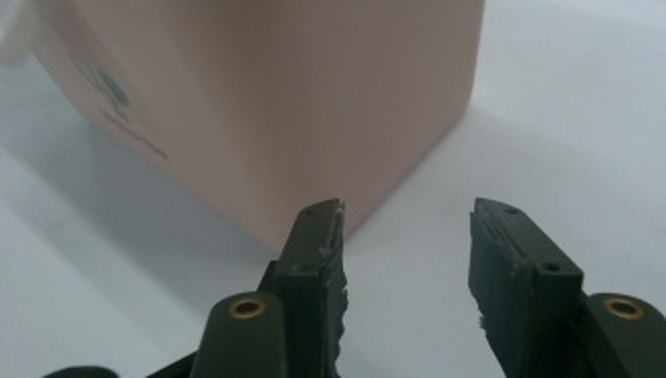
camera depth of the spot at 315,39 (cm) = 12
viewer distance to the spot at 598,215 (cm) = 19
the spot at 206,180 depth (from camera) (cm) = 20
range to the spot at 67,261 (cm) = 21
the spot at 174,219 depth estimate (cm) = 22
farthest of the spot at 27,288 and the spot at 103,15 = spot at 27,288
